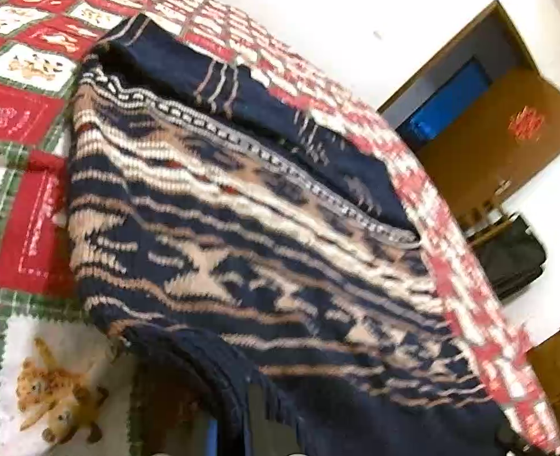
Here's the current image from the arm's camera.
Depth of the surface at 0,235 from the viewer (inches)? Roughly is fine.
Looks like 5 inches.
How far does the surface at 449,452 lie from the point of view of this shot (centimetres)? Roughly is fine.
Approximately 22 centimetres.
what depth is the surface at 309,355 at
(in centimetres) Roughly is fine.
Its depth is about 20 centimetres.
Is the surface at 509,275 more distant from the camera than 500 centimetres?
no
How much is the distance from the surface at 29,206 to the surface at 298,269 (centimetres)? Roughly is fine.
About 19 centimetres.
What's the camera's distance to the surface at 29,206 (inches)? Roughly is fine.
Approximately 6 inches.
